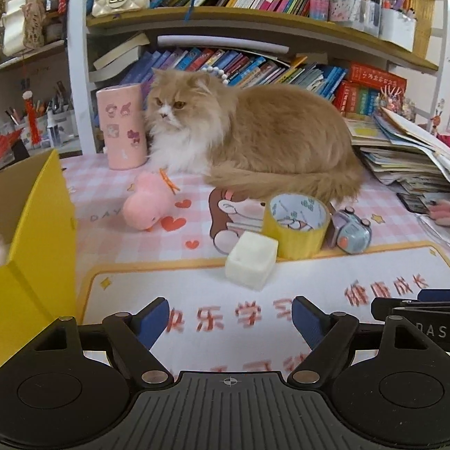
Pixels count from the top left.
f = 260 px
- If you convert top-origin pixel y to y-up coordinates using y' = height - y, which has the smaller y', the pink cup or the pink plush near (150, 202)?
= the pink plush
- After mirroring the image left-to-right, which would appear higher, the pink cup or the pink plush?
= the pink cup
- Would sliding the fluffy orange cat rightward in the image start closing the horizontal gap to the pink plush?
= no
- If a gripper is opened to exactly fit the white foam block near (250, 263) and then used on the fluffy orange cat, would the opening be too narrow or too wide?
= too narrow
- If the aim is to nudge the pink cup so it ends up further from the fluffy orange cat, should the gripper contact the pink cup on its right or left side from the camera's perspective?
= right
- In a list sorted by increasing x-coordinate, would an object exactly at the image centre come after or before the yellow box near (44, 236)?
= after
